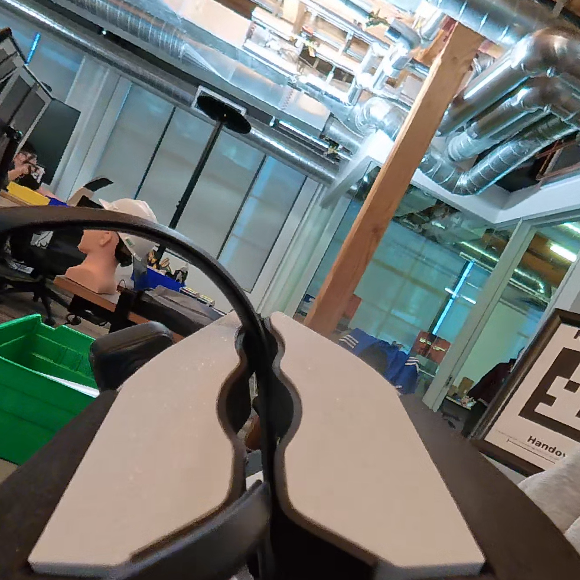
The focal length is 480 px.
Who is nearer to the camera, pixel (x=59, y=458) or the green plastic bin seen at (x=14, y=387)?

pixel (x=59, y=458)

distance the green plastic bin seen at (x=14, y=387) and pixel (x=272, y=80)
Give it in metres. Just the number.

5.136

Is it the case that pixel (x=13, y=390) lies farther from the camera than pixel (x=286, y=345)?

Yes

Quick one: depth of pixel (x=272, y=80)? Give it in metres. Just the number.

5.112

